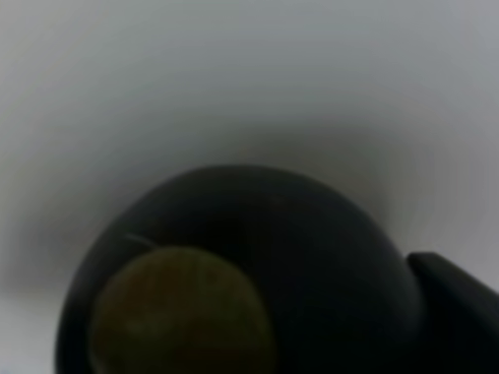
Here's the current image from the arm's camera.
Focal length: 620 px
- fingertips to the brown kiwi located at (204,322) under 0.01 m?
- nope
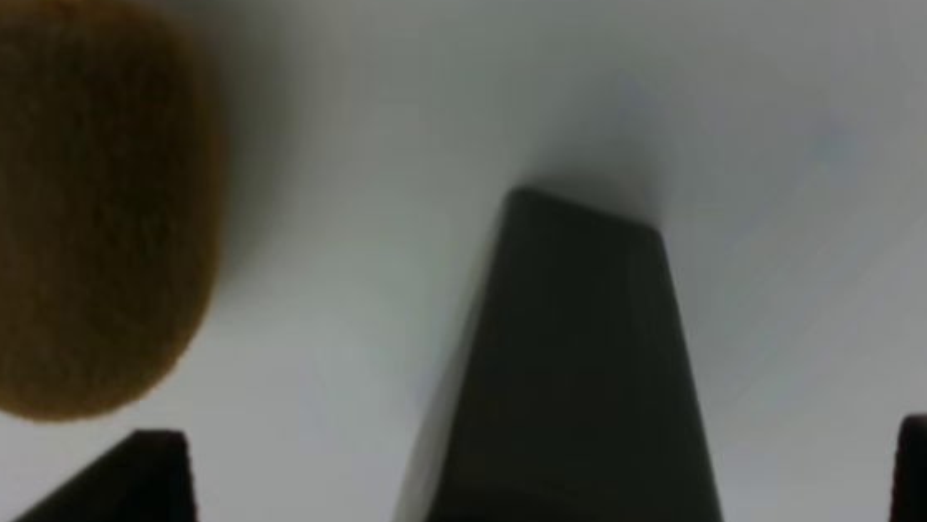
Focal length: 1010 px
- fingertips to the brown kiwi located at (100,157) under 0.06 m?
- nope
